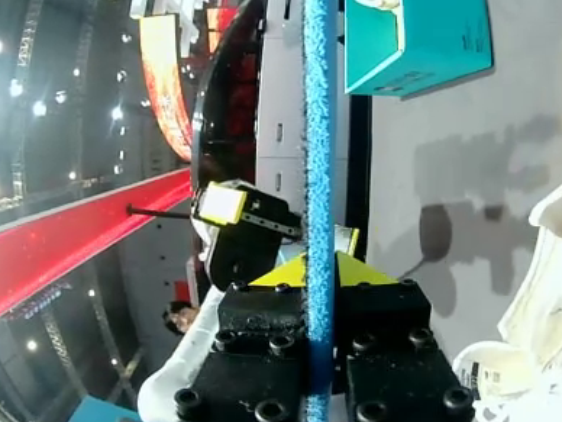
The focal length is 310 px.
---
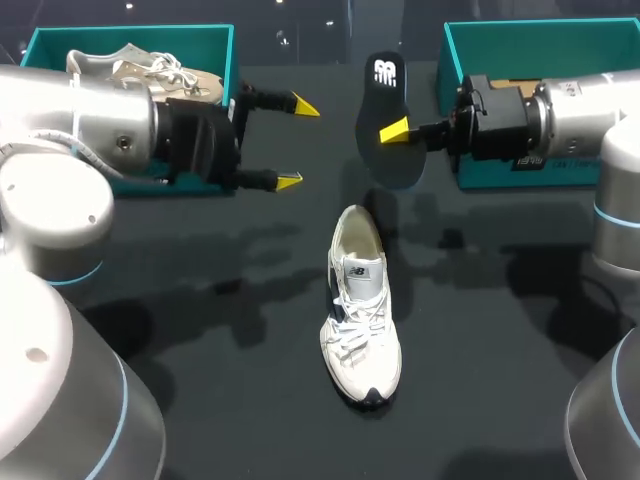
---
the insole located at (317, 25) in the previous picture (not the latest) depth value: 0.2 ft
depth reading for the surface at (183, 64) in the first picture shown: 18.9 ft
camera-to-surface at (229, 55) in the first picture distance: 8.0 ft
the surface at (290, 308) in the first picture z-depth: 0.3 ft
